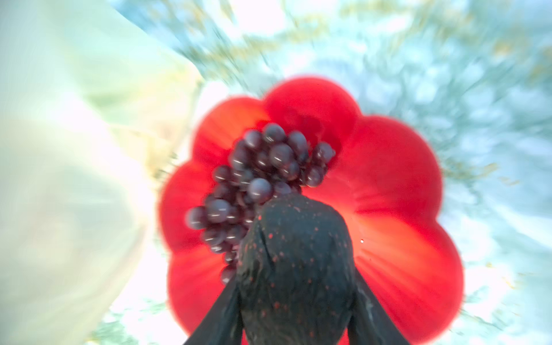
Q: i need the depth for the spot at pixel 272,70
(A) 13.6 centimetres (B) 36.1 centimetres (C) 58.7 centimetres (D) 22.2 centimetres
A: D
Q: What's the length of the vector from the spot at pixel 177,270 to the spot at pixel 254,90?
(A) 19.4 centimetres (B) 42.1 centimetres (C) 4.1 centimetres (D) 8.9 centimetres
A: A
Q: Need the closer of the spot at pixel 473,220 and the spot at pixel 105,201 to the camera.
(A) the spot at pixel 473,220 (B) the spot at pixel 105,201
A: B
Q: What's the length of the vector from the spot at pixel 412,113 to the spot at pixel 473,220?
(A) 10.6 centimetres (B) 16.8 centimetres
A: A
Q: Distance of the spot at pixel 177,270 from the lens?
(A) 18.5 centimetres (B) 26.2 centimetres
A: A
